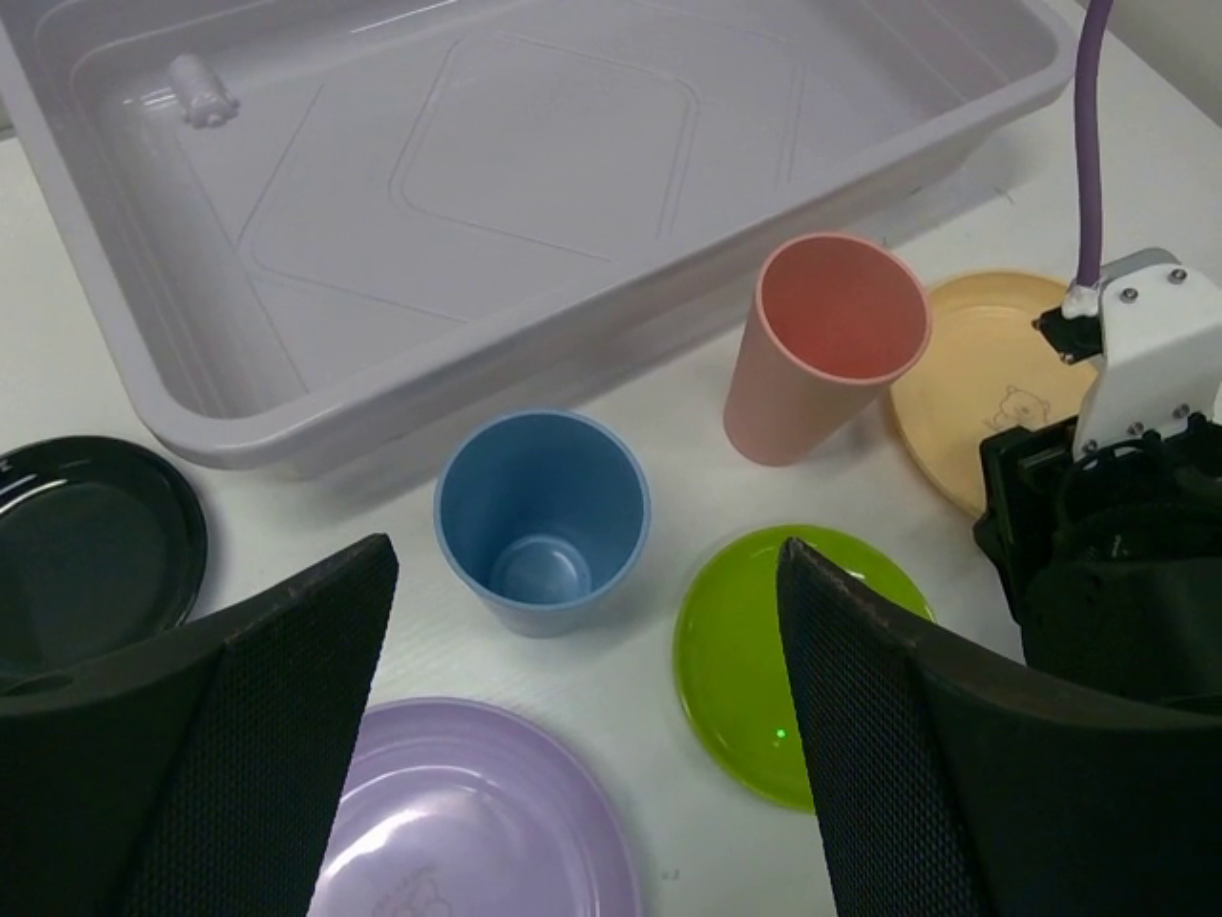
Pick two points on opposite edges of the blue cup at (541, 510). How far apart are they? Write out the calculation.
Actual size ≈ 9.0 cm
Edge pixels: (469, 437), (621, 590)
Size in the image = √((621 − 469)² + (590 − 437)²) = 216 px
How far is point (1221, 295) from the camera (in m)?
0.269
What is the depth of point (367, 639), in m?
0.132
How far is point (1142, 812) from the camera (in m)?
0.049
